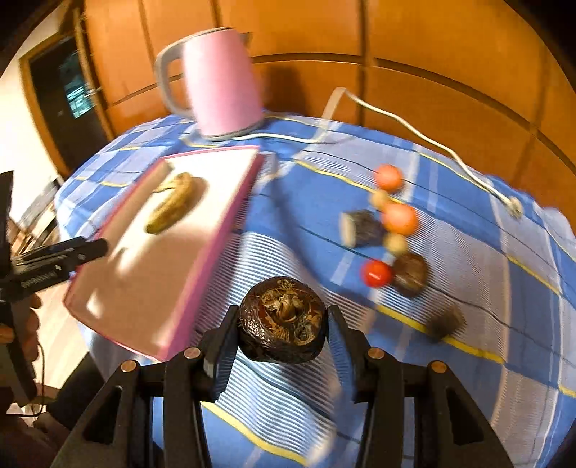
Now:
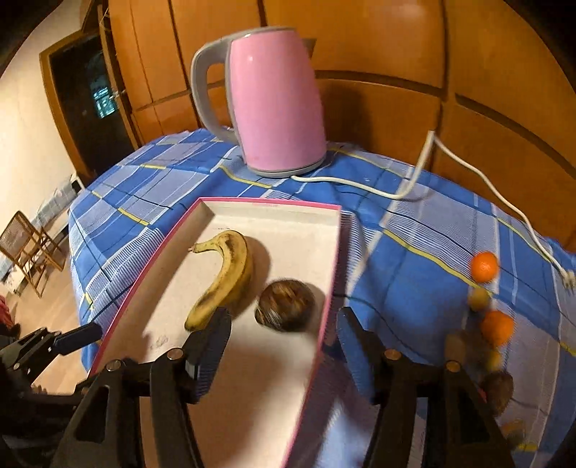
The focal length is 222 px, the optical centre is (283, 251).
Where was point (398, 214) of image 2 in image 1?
[312, 151]
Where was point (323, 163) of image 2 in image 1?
[260, 127]
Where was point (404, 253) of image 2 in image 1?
[310, 174]
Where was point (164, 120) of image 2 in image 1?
[138, 112]
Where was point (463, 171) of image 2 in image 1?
[388, 121]
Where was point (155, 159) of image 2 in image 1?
[130, 143]
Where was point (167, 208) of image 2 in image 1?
[140, 172]
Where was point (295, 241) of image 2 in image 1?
[227, 174]
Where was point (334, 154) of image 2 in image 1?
[269, 119]
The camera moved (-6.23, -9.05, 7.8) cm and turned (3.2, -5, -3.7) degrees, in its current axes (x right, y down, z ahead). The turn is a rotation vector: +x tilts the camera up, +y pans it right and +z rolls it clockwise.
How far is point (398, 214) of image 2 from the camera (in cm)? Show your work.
Same point in image 1: (312, 151)
Lens distortion: too large to triangulate
Estimated depth ≈ 25.8 cm
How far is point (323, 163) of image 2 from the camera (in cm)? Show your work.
Same point in image 1: (260, 127)
Lens distortion: too large to triangulate
Estimated depth ≈ 35.1 cm
